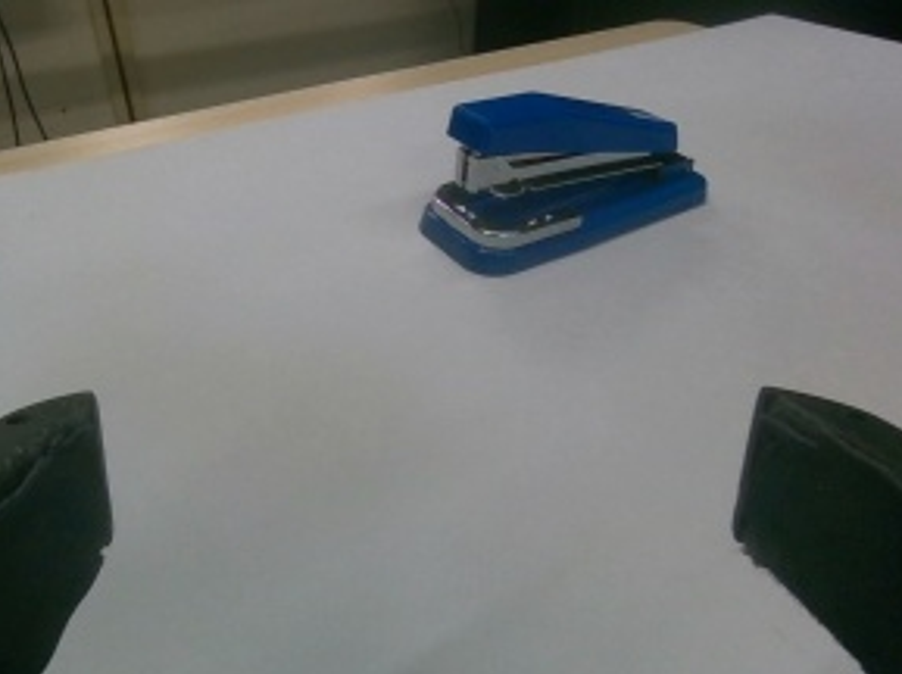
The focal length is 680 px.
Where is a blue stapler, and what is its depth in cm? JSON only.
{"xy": [575, 170], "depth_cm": 28.8}
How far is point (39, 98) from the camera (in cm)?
129.3
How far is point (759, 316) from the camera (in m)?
0.251
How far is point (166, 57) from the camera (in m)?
1.392
